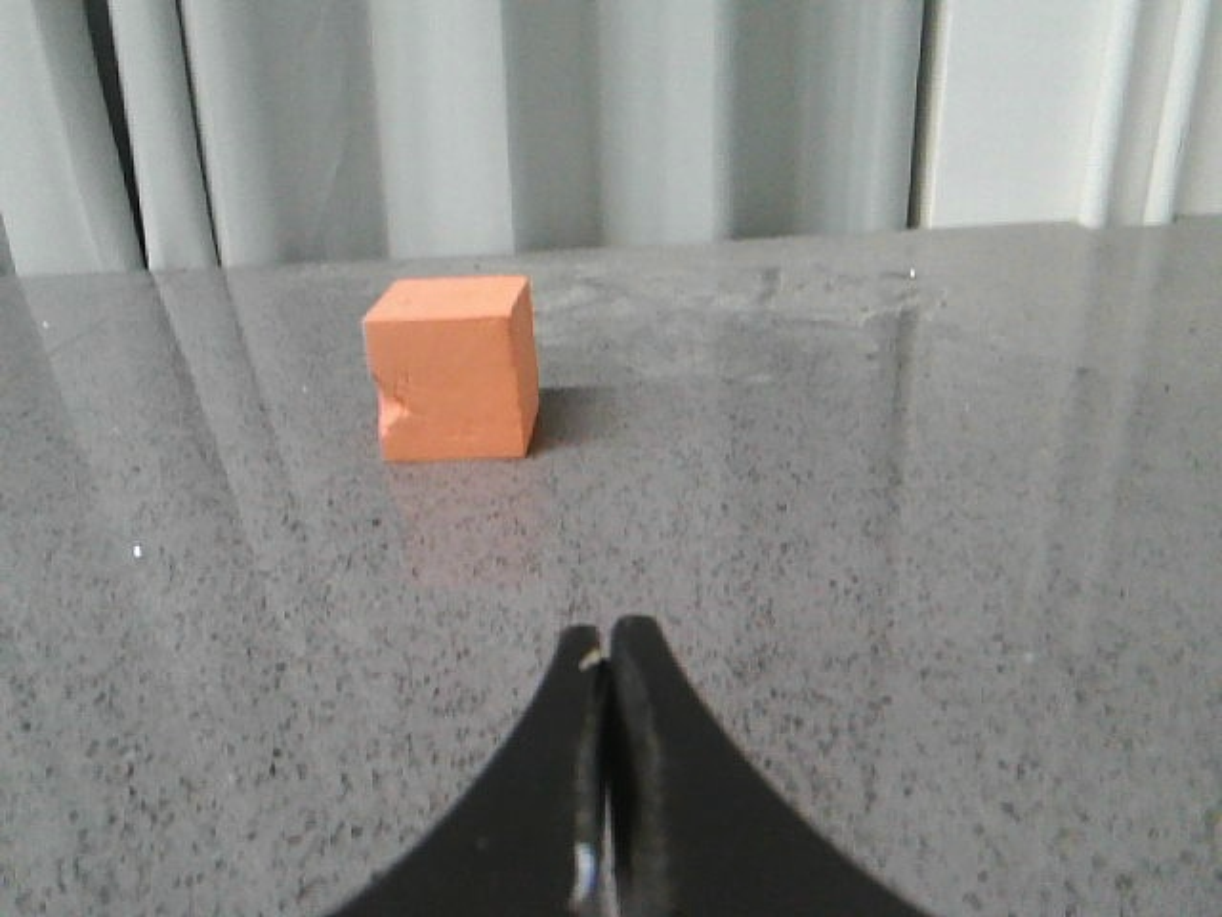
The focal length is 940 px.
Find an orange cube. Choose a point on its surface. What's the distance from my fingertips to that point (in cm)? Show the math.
Where the fingertips would meet: pixel (629, 694), depth ≈ 11.7 cm
Orange cube: pixel (447, 339), depth ≈ 37.0 cm
Forward = object depth − fingertip depth = 37.0 − 11.7 = 25.3 cm
Right of the fingertips ≈ -6.5 cm
Down from the fingertips ≈ -7.0 cm
Straight-line distance = √(forward² + right² + down²) = √(25.3² + (-6.5)² + (-7.0)²) = 27.0 cm
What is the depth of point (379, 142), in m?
0.69
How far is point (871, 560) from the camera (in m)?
0.30
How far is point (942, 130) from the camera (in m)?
0.68
